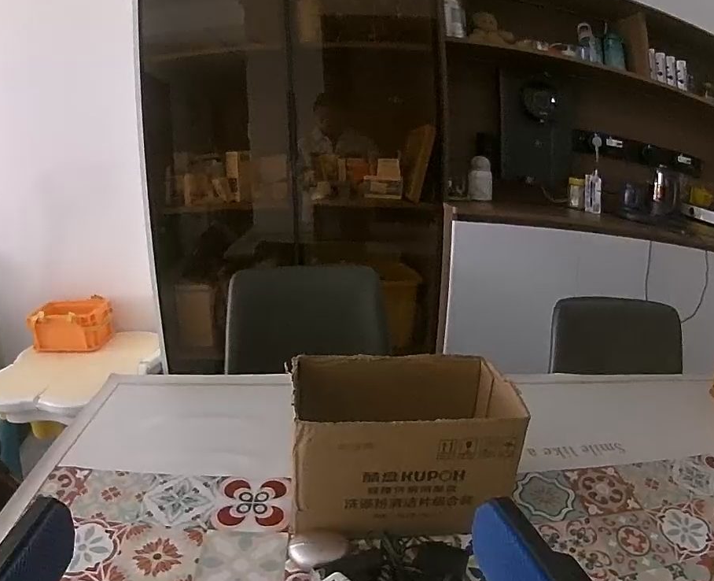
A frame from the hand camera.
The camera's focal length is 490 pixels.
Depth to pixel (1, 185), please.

around 1.54 m

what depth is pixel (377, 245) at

around 1.46 m

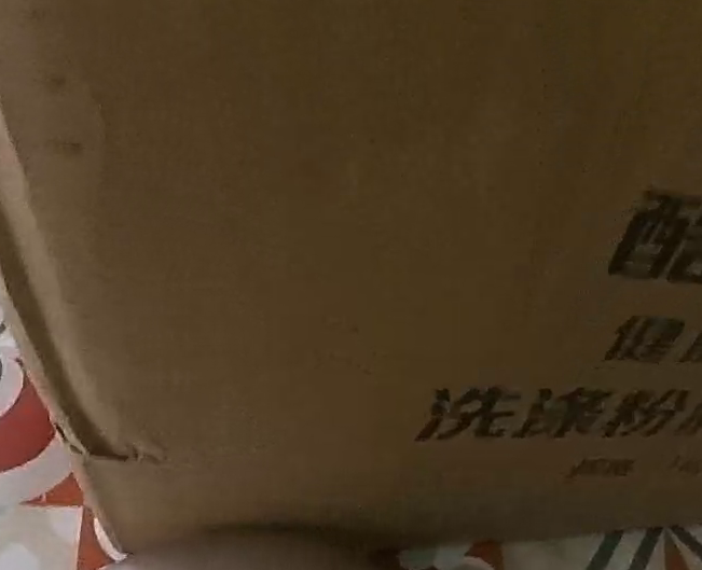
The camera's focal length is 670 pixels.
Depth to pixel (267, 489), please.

around 0.10 m

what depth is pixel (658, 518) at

around 0.13 m

